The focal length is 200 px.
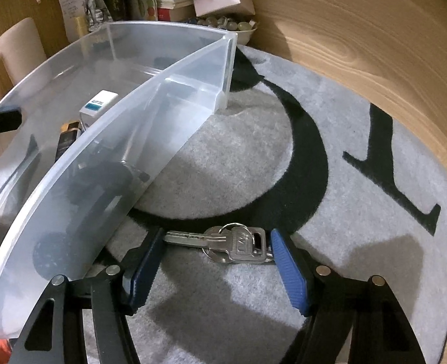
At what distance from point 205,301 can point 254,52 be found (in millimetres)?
292

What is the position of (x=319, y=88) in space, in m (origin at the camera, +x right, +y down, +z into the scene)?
(0.126, -0.122, 0.221)

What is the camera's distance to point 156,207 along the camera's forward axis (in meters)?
0.129

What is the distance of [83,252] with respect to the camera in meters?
0.092

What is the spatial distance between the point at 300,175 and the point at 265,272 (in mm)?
80

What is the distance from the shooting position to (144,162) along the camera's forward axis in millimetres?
117

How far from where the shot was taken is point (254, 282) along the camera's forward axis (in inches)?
4.33

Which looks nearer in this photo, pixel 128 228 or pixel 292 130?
pixel 128 228

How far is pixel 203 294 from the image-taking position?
104 millimetres

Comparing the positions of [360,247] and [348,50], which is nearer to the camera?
[360,247]

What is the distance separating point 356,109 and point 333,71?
0.343 ft

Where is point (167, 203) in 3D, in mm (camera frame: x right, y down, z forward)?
(-38, 15, 132)

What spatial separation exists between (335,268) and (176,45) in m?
0.221

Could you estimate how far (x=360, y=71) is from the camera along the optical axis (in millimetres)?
232

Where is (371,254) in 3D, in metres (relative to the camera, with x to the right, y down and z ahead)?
(0.118, 0.057, 0.121)

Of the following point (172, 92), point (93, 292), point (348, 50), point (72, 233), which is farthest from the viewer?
point (348, 50)

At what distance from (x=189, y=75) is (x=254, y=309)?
0.477ft

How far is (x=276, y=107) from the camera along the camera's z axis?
0.192 m

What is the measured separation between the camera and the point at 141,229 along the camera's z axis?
4.74 inches

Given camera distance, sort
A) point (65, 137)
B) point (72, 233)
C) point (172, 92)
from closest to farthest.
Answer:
point (72, 233)
point (172, 92)
point (65, 137)

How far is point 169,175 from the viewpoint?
0.143 meters

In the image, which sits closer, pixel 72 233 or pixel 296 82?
pixel 72 233

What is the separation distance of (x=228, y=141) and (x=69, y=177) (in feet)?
0.407
